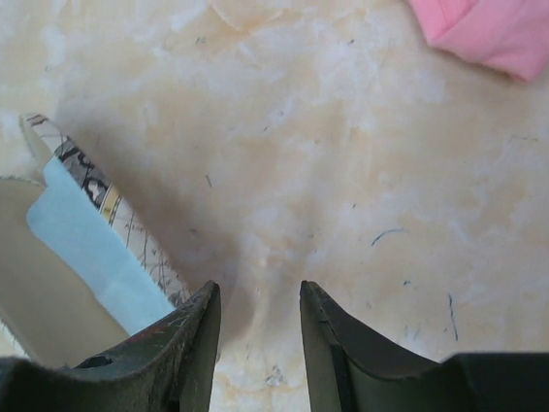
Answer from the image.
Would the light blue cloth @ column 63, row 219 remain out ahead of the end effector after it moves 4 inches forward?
No
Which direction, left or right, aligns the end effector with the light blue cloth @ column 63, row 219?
Left
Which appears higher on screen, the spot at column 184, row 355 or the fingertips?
The fingertips
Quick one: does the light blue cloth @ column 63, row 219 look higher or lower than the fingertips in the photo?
Higher
